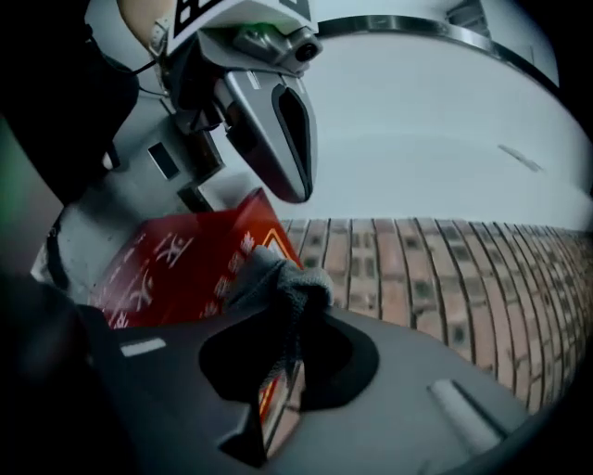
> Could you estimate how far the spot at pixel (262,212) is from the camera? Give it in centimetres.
The depth is 15.0 cm.
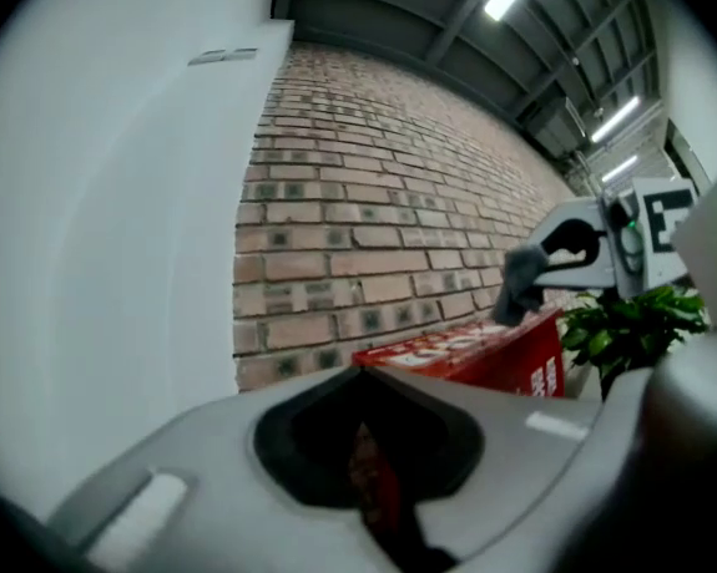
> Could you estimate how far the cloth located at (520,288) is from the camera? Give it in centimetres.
The depth is 14.3 cm.
